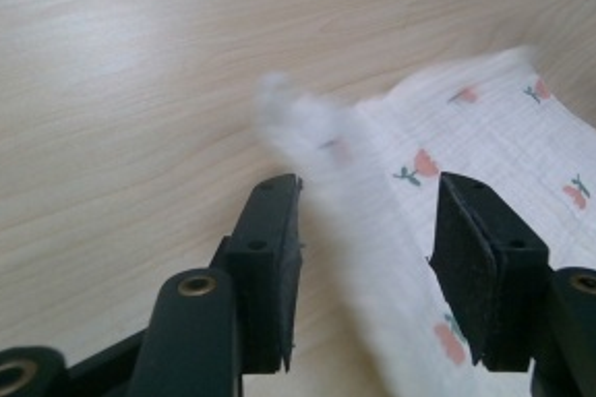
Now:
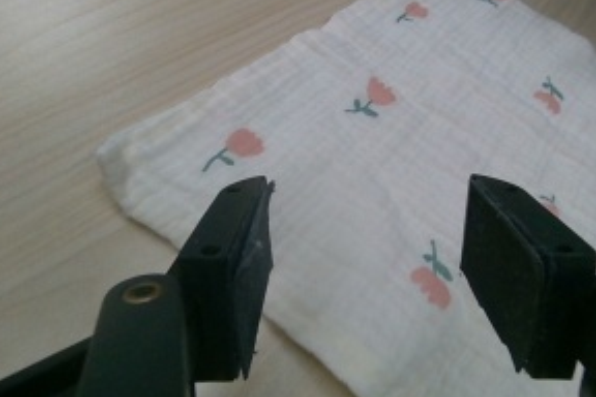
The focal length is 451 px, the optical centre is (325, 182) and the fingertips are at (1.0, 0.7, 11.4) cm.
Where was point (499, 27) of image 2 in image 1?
[538, 122]
